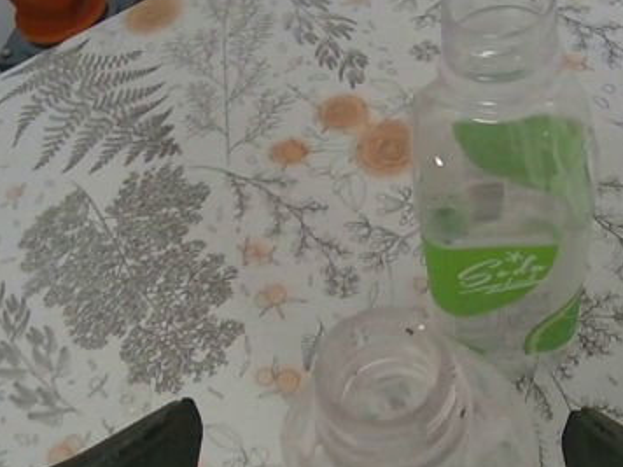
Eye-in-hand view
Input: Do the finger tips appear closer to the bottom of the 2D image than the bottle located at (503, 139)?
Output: Yes
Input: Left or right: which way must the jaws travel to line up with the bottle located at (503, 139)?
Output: Right
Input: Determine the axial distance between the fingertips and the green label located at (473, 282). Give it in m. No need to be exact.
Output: 0.08 m
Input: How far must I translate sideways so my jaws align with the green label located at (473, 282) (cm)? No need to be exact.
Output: 3 cm right
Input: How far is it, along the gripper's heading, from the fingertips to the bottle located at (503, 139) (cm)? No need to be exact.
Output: 8 cm
